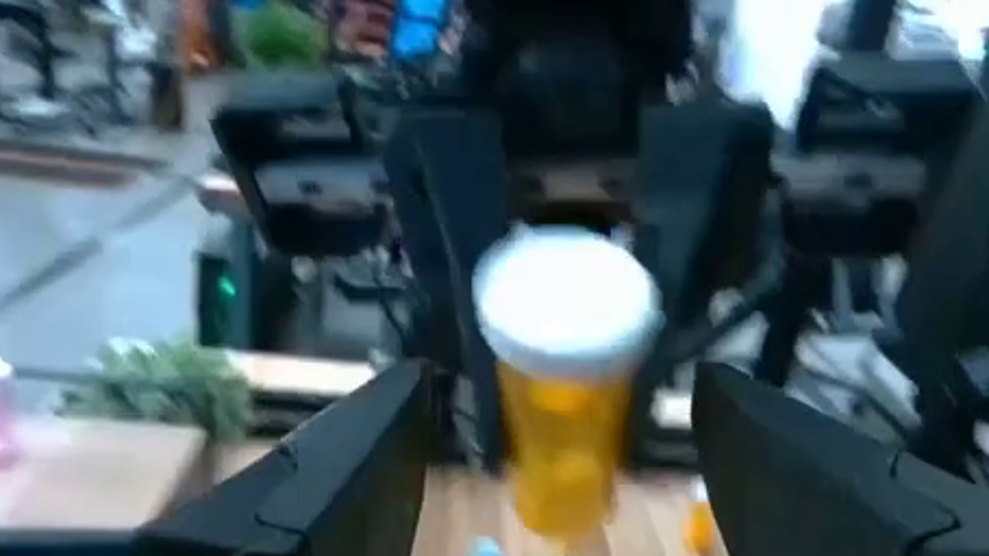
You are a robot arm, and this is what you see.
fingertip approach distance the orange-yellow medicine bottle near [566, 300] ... 0.005 m
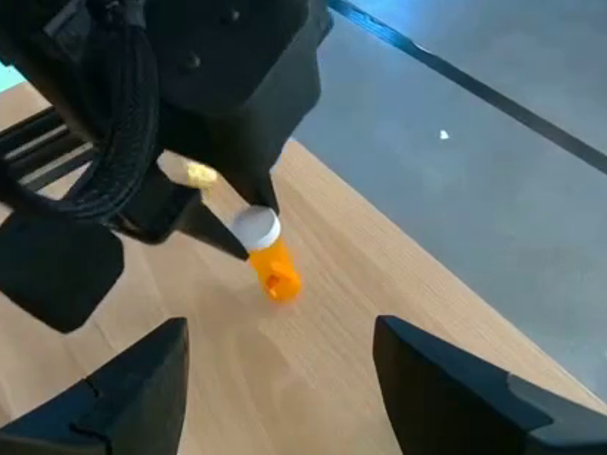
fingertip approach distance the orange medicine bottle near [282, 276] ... 0.163 m
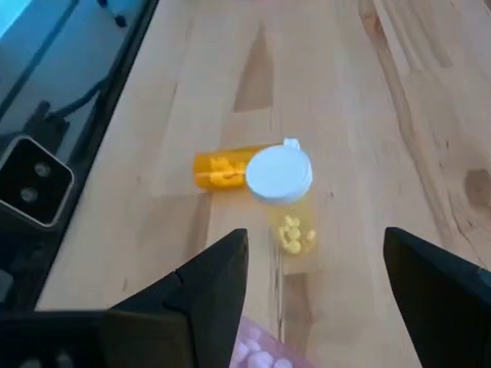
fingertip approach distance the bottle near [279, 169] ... 0.028 m
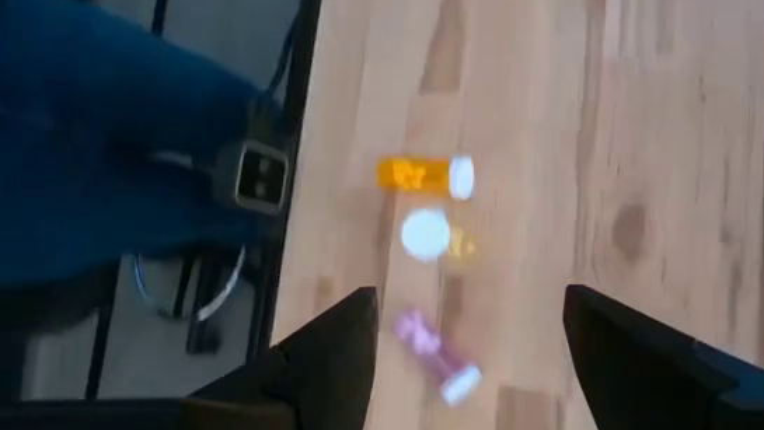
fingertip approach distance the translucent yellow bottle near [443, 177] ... 0.195 m
